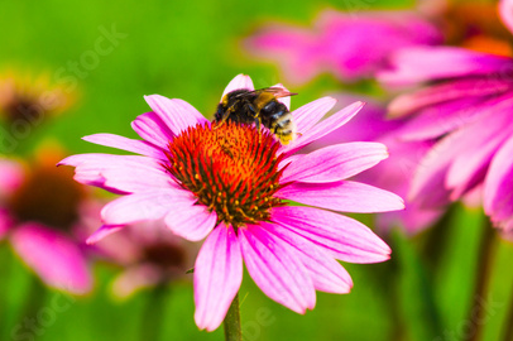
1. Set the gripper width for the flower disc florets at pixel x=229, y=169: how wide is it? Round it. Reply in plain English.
3 cm or so.
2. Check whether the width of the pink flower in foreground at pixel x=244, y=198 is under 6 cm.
No.
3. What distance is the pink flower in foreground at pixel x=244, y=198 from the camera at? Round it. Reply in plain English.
That's 29 cm.
